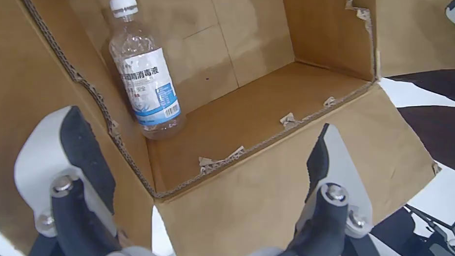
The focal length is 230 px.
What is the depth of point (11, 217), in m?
0.089
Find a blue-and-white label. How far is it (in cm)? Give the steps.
Position in the image: (146, 94)
Edge pixels: (139, 55), (160, 123)
Span in pixels = √((160 - 139)² + (123 - 55)²) = 71 px
Real span ≈ 9.0 cm
Depth = focal length × real span / span in pixels = 230 × 9.0 / 71 = 29.2 cm
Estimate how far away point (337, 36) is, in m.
0.299
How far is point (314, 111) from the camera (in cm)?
27.1
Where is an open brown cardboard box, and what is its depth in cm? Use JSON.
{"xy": [320, 15], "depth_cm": 31.1}
